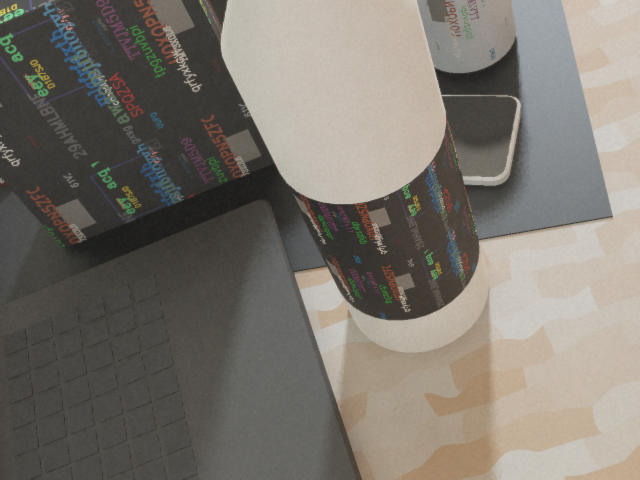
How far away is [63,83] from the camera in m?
0.602

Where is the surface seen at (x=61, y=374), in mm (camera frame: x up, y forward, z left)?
(-87, 640, 167)

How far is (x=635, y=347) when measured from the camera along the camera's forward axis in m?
0.558

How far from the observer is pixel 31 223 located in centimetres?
73.9

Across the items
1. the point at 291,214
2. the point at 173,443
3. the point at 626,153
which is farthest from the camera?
the point at 291,214

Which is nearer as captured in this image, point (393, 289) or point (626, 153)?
point (393, 289)

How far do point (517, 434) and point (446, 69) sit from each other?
0.274m

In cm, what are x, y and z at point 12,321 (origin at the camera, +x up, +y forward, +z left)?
(-5.6, 67.6, 20.9)

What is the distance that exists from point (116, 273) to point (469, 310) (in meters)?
0.245

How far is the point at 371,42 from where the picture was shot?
403mm

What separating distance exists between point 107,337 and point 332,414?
0.548 ft

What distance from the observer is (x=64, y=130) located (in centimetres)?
63.1

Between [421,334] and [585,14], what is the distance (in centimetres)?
28.4

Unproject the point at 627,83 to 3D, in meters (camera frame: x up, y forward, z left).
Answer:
(0.104, 0.662, -0.205)

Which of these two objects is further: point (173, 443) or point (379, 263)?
point (173, 443)

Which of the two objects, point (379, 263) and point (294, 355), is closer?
point (379, 263)

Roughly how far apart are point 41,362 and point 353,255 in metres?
0.253

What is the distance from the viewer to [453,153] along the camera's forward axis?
498 millimetres

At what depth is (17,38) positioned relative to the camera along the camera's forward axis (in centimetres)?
56.9

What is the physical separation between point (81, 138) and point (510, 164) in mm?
278

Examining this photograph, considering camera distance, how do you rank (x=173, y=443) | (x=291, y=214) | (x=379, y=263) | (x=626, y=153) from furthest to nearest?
(x=291, y=214) → (x=626, y=153) → (x=173, y=443) → (x=379, y=263)

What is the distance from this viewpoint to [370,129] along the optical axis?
1.410 feet

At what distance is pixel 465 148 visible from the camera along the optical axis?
65.7 cm
